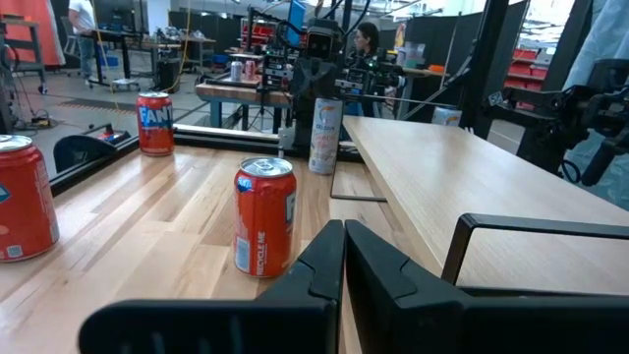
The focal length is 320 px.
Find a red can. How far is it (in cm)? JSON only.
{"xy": [29, 229], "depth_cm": 33.0}
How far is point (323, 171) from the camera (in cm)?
66.6
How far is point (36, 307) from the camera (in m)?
0.286
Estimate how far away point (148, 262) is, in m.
0.359
